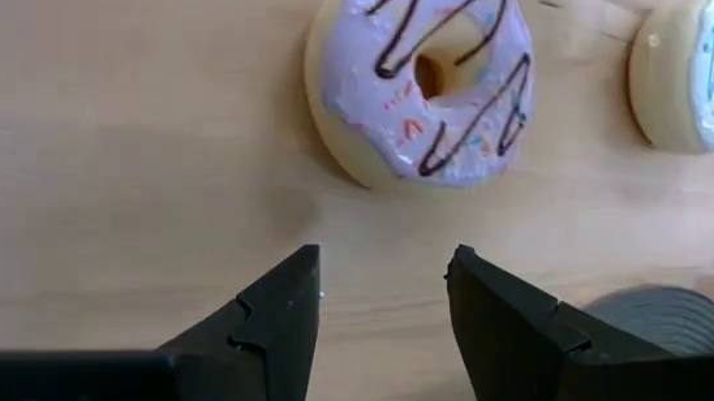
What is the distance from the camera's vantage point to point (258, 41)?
0.123 meters

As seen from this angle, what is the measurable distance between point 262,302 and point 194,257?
56mm

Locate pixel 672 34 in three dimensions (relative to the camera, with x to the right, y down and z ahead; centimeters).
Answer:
(14.4, -7.6, 19.1)

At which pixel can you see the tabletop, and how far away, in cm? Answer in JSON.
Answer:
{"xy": [103, 128], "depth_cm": 10.7}

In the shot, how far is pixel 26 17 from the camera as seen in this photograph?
0.321 ft

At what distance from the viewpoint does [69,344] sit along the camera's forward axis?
0.108 meters

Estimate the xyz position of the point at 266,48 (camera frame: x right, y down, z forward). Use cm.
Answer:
(-2.7, -4.5, 12.4)

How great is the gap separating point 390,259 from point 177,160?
7.7 centimetres

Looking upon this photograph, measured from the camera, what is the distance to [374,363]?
151 millimetres

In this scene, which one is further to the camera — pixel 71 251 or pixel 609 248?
pixel 609 248

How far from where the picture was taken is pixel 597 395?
2.04 inches

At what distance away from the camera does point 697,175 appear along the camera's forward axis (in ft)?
0.797

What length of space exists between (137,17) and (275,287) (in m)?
0.082

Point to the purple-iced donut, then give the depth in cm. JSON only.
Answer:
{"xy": [426, 67], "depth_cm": 14.9}

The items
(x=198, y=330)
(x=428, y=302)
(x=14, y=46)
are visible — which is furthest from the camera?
(x=428, y=302)

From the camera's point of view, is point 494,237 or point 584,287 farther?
point 584,287

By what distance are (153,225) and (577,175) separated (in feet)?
0.573

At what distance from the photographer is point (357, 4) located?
0.114 metres

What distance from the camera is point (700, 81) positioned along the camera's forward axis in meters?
0.188
